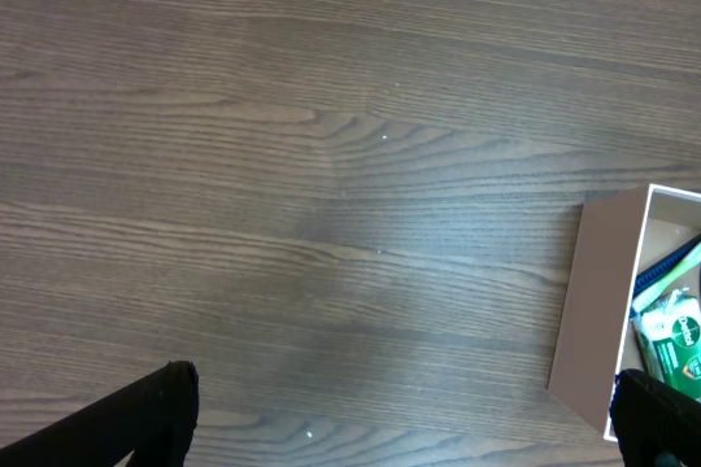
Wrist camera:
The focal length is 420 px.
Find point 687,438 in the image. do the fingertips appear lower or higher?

In the image, the fingertips appear higher than point 687,438.

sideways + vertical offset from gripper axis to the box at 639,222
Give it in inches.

In gripper coordinates, pointing the fingers straight at the box at 639,222 calls for a shift of 6.7 inches to the right and 2.2 inches down.

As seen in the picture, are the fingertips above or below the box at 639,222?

The fingertips appear below the box at 639,222 in the picture.

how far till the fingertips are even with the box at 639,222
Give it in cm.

It's 21.0 centimetres.

